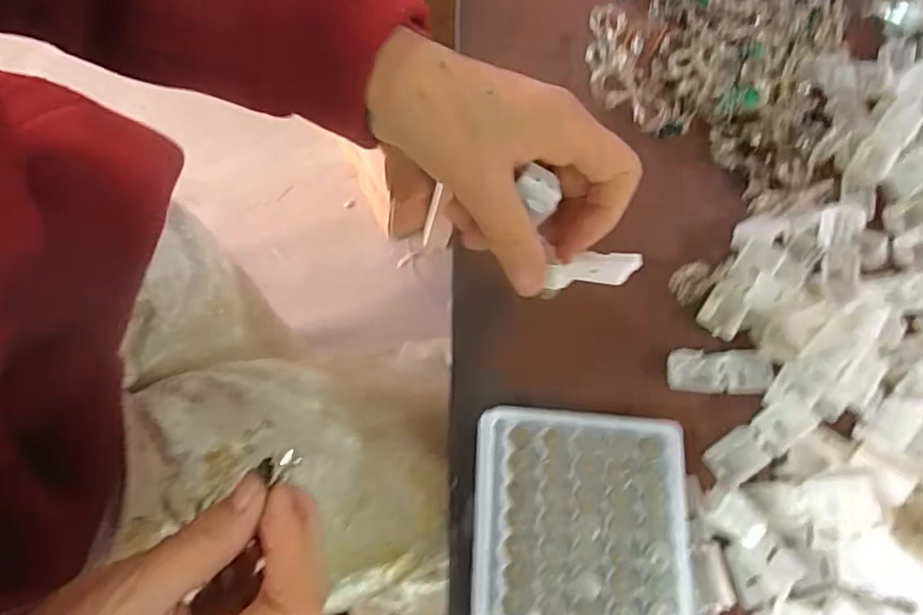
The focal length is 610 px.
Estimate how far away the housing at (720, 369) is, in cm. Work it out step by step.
Edge pixels: (666, 371), (775, 373)
True size ≈ 5.7 cm
Size in pixels = sqrt((775 - 666)^2 + (373 - 371)^2) = 109 px
Depth = focal length * true size / size in pixels = 610 * 5.7 / 109 = 31.9 cm
